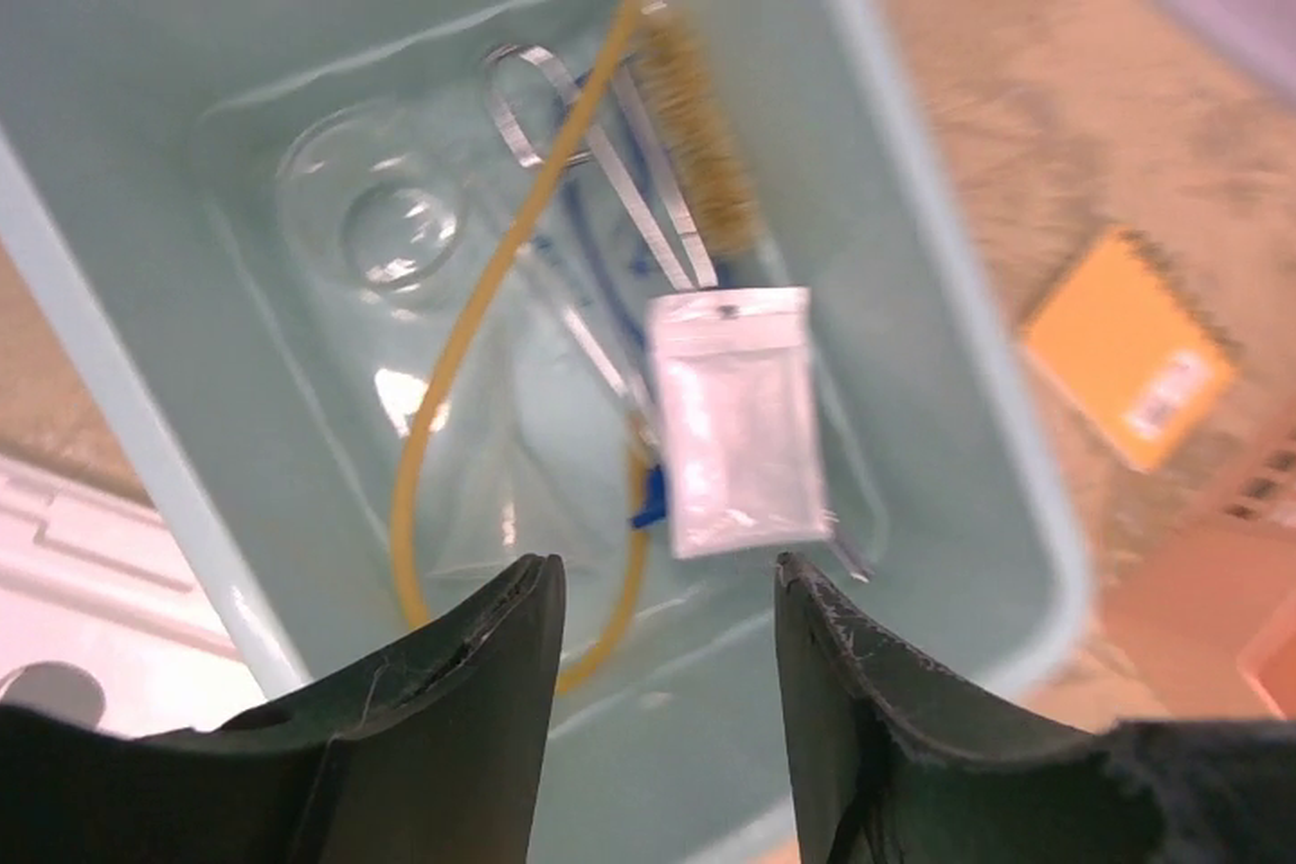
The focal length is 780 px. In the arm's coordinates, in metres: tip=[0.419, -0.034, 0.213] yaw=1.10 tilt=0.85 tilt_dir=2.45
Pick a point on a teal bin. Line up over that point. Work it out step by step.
Teal bin: at (148, 117)
Where the gripper would land: (579, 494)
Error right in the picture ≈ -0.133 m
Error up in the picture ≈ 0.120 m
Picture right, in the arm's axes = (cos(yaw), sin(yaw)) = (cos(1.10), sin(1.10)) = (0.454, 0.891)
Picture up, in the arm's axes = (-sin(yaw), cos(yaw)) = (-0.891, 0.454)
Move = error right × picture right + error up × picture up = -0.133 × (0.454, 0.891) + 0.120 × (-0.891, 0.454) = (-0.167, -0.064) m
Target = tip + move = (0.419, -0.034) + (-0.167, -0.064) = (0.252, -0.098) m
Distance to move = √((-0.167)² + (-0.064)²) = 0.179 m
Lined up before the move (within 0.02 m)? 0.179 ≥ 0.02, so no
